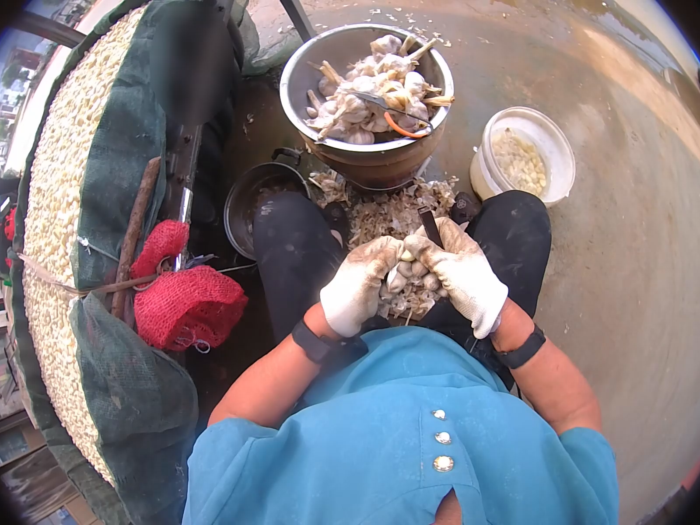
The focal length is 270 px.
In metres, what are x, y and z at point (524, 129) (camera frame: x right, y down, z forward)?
(0.511, -0.391, 0.590)

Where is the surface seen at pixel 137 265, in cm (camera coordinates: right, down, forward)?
(-33.6, 0.3, 32.7)

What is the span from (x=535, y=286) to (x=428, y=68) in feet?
1.466

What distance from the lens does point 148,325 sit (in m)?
0.302

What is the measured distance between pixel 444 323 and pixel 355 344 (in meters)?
0.154

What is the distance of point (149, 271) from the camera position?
352 mm

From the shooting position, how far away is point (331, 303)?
0.293 metres

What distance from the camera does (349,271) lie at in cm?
29.8

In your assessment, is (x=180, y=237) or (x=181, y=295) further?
(x=180, y=237)

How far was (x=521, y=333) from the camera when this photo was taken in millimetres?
241

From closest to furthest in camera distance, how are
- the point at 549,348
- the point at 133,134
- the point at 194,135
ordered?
the point at 549,348 → the point at 133,134 → the point at 194,135

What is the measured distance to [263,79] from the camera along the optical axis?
0.875 metres

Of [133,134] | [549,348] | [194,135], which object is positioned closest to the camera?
[549,348]

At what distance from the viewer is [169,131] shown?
38.5 cm

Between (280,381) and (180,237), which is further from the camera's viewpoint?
(180,237)

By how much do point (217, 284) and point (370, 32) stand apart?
1.879 ft

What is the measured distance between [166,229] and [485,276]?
456mm

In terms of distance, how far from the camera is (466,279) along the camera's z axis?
0.256 m

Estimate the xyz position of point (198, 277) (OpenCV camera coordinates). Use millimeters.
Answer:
(-237, 23, 372)

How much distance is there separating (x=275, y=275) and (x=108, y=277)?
28.9 cm

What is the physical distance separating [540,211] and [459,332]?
222 mm

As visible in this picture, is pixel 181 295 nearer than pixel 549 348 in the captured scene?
No

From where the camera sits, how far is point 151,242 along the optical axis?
0.339 meters
